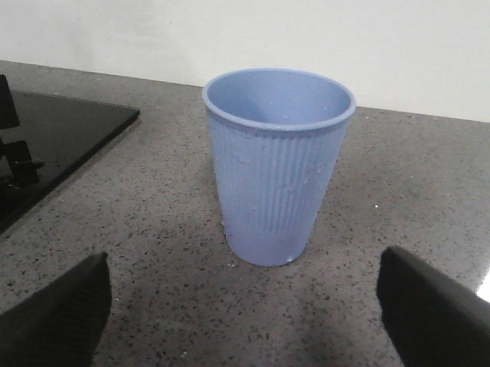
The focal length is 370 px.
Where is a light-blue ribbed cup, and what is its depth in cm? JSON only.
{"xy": [293, 141], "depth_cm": 17.0}
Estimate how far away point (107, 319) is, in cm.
9.6
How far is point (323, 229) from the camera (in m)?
0.270
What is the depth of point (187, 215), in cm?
28.0
